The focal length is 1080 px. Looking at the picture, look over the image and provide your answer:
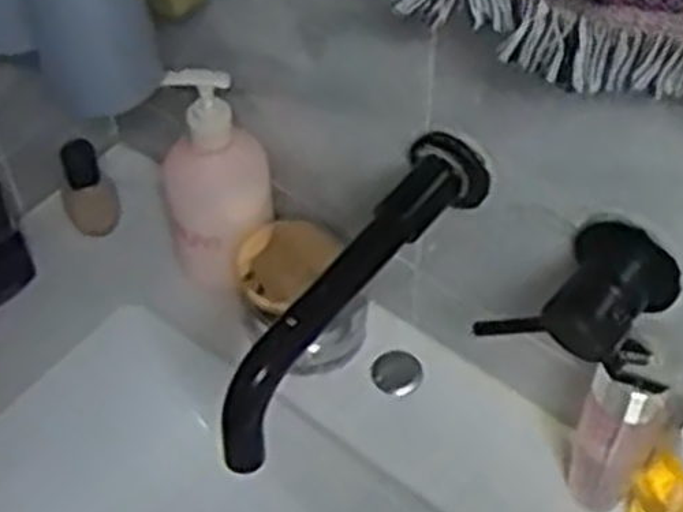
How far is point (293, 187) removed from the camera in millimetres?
693

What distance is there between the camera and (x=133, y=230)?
2.476ft

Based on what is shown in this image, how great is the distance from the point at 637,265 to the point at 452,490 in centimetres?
23.4

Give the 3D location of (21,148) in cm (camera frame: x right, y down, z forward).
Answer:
(-20.5, -6.9, 69.1)

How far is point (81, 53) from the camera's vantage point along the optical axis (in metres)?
0.566

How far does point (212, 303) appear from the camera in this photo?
2.391ft

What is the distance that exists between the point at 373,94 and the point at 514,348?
193 millimetres

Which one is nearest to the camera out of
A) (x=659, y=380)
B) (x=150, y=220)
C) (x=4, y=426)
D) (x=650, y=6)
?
(x=650, y=6)

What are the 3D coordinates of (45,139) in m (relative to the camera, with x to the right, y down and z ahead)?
(-0.192, -0.076, 0.701)

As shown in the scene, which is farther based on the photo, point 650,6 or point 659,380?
point 659,380

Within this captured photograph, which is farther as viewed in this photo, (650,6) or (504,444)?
(504,444)

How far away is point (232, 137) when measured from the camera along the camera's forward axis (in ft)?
2.104

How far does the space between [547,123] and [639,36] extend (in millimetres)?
155

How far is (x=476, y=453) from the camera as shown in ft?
2.320

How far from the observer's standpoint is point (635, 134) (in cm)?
50.7

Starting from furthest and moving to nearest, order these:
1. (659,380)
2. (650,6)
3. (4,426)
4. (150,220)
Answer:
1. (150,220)
2. (4,426)
3. (659,380)
4. (650,6)

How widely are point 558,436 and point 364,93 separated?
254 mm

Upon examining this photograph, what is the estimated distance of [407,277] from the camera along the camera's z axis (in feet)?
2.307

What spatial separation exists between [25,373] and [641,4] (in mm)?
464

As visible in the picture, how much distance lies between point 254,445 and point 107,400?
199 mm

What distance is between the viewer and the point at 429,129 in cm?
59.5

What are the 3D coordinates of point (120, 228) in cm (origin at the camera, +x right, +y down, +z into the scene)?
(-15.3, -1.9, 75.1)
